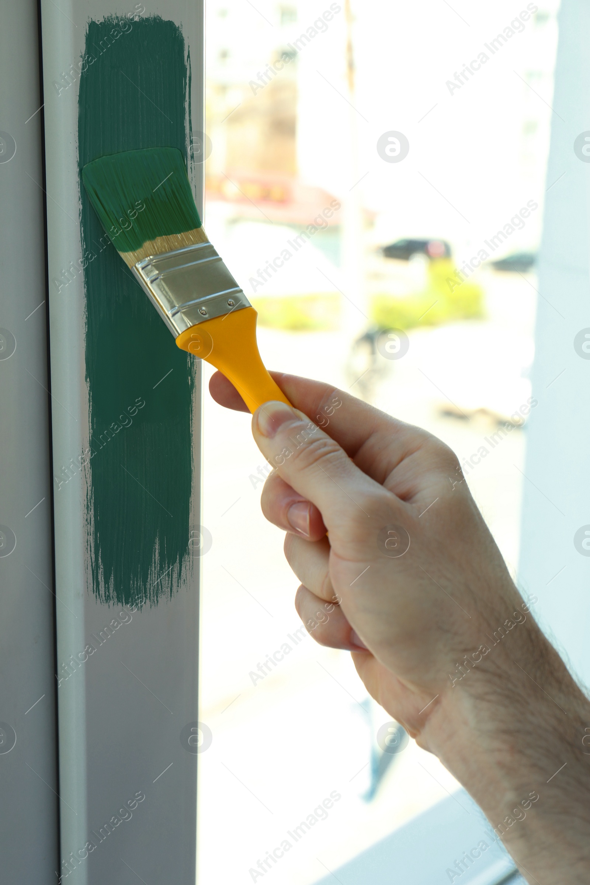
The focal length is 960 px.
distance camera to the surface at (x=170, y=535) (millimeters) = 455
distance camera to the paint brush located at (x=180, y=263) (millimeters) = 395
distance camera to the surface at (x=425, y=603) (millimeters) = 423
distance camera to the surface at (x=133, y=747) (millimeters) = 463
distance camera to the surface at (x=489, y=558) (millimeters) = 446
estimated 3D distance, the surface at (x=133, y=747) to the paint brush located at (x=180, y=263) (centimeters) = 23.3
